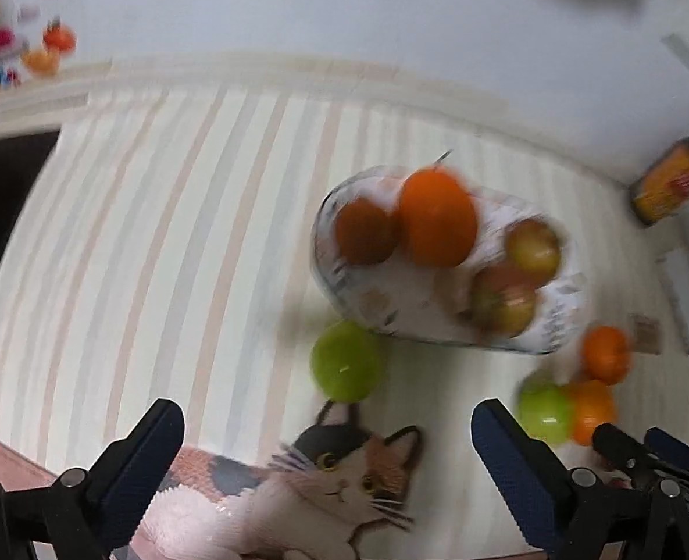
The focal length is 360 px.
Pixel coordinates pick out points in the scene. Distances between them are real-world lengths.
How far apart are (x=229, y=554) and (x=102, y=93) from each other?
22.69 inches

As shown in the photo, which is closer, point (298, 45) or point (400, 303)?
point (400, 303)

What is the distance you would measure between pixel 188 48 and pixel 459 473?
0.535m

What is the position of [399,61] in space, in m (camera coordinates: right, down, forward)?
(0.064, -0.246, 0.345)

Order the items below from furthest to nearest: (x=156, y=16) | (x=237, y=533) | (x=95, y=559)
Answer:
(x=156, y=16), (x=237, y=533), (x=95, y=559)

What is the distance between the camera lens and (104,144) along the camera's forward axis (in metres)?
0.343

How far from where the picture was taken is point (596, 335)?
29.7 cm

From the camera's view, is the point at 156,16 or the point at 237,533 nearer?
the point at 237,533

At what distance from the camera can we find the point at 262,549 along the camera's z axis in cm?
22.7

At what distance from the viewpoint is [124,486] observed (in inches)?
2.47

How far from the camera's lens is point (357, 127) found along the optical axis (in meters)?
0.382

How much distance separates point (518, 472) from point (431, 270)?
0.256 m

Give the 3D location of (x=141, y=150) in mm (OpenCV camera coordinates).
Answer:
(-230, -152, 343)

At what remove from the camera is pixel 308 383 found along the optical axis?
28.2cm

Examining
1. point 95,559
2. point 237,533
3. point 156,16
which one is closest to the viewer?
point 95,559

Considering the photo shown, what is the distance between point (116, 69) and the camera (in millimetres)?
342

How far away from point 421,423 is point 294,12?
16.39 inches

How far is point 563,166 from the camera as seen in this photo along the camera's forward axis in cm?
41.0

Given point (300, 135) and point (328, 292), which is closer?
point (328, 292)

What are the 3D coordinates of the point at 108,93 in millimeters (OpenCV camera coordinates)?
(-327, -270, 371)

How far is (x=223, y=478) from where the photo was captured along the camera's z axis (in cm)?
24.5

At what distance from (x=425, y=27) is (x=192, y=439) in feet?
1.465

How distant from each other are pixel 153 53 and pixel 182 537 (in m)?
0.528
